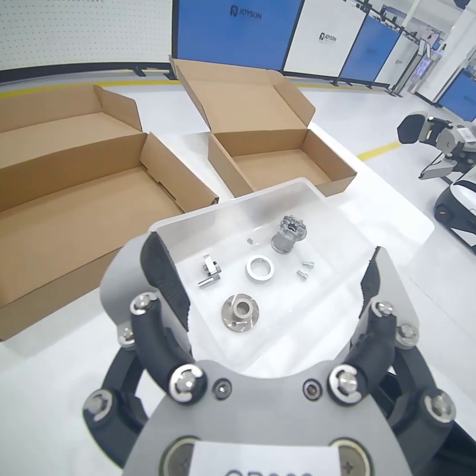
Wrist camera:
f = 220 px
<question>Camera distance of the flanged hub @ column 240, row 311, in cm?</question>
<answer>33.1</answer>
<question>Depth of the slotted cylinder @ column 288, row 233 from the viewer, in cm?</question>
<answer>38.9</answer>
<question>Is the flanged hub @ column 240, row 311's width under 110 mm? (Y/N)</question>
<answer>Y</answer>
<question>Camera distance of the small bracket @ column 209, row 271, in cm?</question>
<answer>34.0</answer>
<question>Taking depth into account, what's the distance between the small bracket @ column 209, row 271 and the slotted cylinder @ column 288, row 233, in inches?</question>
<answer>6.0</answer>
